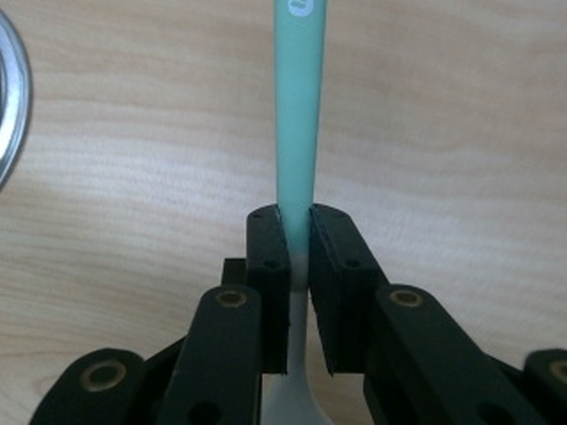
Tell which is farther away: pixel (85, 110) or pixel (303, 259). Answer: pixel (85, 110)
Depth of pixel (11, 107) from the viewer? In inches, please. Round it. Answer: 6in
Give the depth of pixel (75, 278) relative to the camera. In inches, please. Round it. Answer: 6in
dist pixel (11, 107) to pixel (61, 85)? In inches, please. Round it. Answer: 1in
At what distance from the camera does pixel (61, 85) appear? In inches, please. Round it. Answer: 7in
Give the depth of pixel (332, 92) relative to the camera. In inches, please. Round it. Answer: 6in
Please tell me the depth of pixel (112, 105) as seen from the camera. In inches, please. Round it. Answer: 6in
